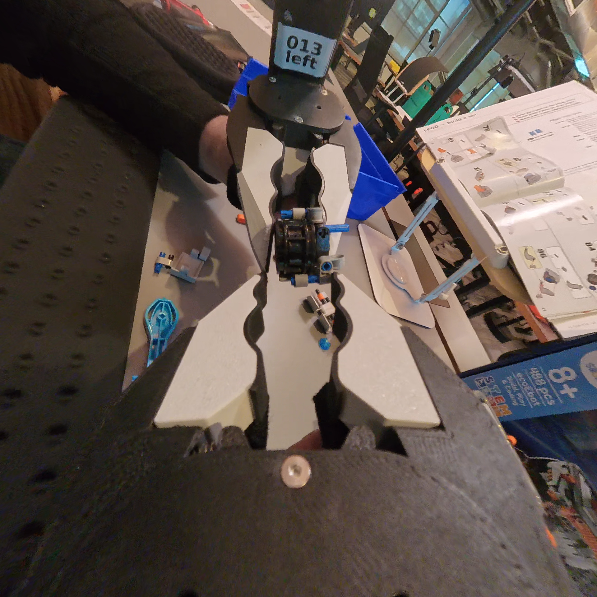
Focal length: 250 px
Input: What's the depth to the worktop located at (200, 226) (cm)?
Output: about 30.3 centimeters
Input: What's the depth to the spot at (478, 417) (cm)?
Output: about 6.4 centimeters
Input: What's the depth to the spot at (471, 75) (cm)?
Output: about 431.7 centimeters
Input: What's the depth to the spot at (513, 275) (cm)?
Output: about 32.4 centimeters
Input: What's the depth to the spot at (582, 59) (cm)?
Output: about 418.2 centimeters
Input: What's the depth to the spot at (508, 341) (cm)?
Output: about 294.4 centimeters
